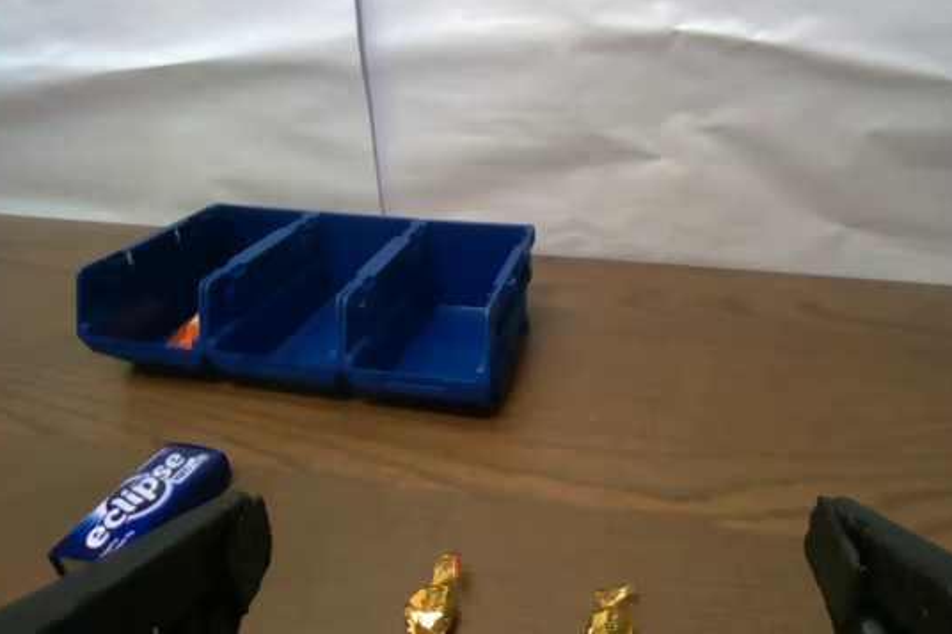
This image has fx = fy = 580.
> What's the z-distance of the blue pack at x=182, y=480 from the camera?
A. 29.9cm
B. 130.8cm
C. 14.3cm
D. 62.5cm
A.
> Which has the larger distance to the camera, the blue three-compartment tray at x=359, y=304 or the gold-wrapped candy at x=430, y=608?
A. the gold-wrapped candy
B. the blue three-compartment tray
B.
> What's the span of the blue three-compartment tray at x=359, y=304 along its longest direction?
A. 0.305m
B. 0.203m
A.
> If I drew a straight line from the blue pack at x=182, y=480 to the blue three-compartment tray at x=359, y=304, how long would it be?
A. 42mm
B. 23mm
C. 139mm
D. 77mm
C.
